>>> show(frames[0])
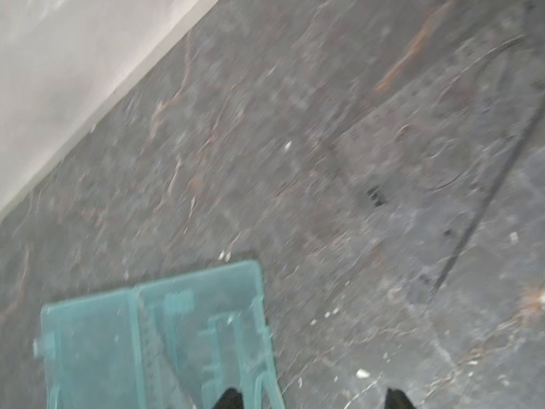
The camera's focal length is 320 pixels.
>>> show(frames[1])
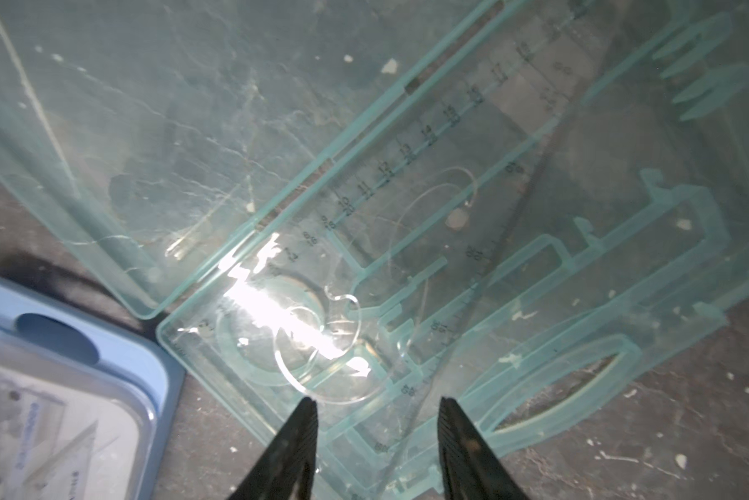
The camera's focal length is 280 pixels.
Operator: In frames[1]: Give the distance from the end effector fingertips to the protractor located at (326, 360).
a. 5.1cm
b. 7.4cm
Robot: a
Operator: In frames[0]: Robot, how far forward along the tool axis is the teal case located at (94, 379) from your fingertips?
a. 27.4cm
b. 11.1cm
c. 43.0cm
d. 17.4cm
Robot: d
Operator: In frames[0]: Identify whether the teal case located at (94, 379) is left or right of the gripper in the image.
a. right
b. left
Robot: b
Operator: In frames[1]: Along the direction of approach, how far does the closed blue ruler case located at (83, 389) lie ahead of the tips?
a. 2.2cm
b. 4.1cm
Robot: a
